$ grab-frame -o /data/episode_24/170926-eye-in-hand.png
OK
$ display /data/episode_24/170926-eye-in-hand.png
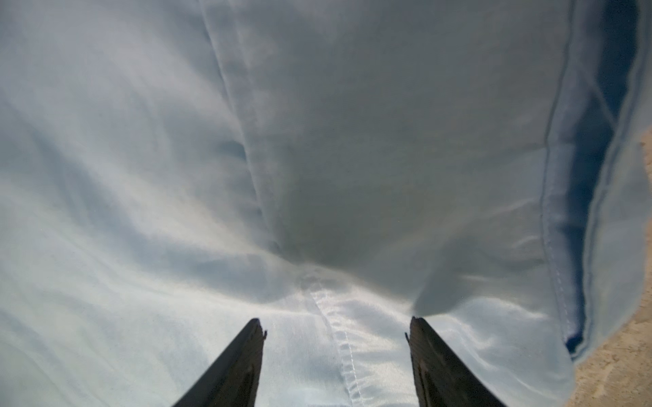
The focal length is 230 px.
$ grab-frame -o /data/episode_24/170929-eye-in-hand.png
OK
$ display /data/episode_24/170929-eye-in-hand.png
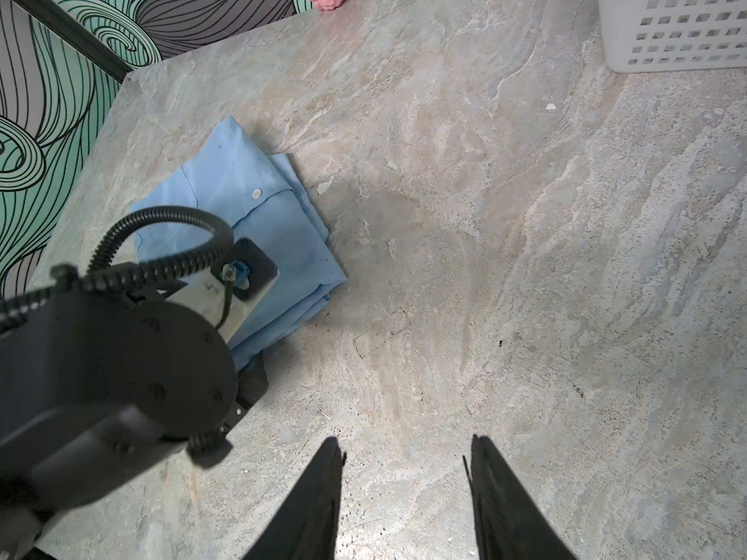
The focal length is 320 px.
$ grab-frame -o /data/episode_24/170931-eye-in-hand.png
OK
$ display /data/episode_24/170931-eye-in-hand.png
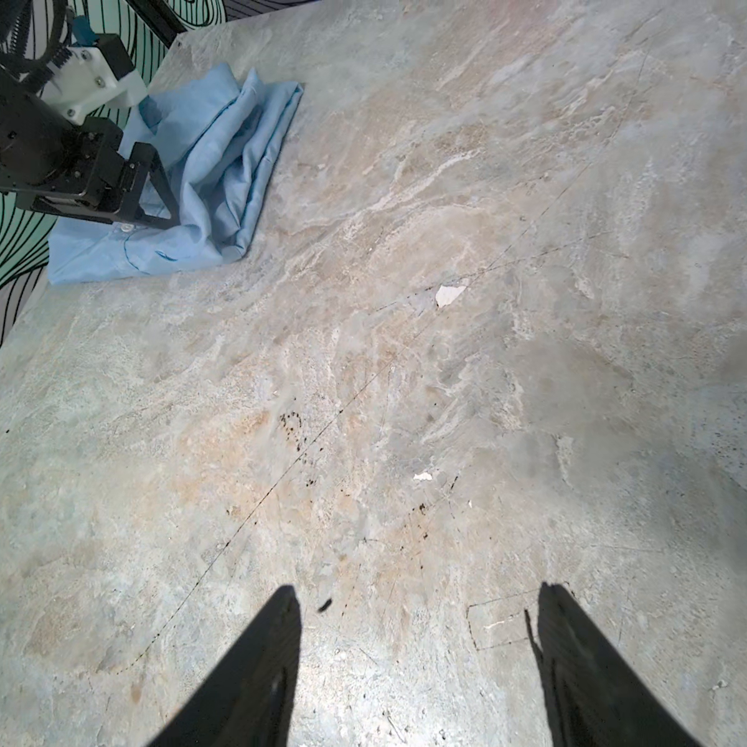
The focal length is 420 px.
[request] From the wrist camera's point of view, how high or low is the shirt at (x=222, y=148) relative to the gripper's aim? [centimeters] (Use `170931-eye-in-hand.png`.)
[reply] up: 8
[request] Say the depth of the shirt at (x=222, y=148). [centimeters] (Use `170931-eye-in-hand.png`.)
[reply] 39
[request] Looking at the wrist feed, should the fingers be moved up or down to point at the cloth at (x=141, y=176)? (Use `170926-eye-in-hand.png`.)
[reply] up
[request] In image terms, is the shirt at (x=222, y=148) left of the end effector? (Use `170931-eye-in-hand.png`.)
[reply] Yes
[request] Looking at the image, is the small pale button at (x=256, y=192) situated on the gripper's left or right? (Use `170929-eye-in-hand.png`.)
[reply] left
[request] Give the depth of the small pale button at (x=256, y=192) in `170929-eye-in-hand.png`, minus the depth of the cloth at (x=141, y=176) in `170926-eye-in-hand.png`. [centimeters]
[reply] 26
